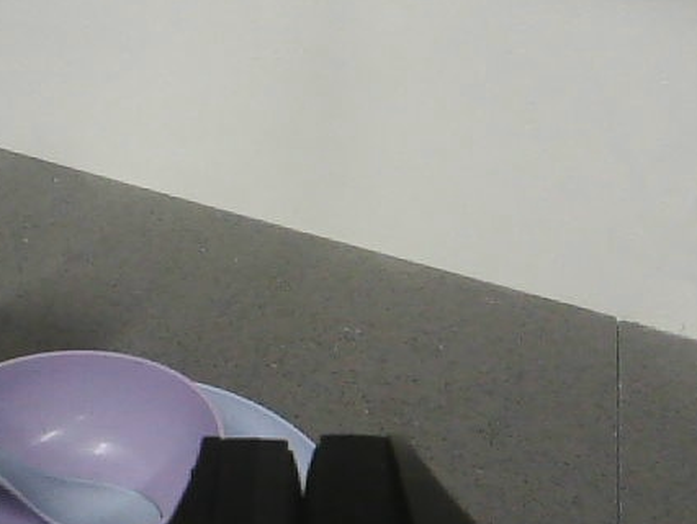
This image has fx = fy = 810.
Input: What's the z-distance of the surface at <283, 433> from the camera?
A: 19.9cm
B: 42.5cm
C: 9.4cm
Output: B
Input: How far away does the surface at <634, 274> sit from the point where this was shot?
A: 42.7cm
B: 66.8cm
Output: B
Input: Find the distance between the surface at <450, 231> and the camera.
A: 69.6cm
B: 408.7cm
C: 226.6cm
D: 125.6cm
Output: A
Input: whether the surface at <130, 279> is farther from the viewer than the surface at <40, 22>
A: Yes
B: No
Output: B
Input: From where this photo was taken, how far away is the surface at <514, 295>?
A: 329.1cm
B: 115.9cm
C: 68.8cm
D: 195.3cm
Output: C
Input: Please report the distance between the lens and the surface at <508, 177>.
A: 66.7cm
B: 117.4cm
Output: A
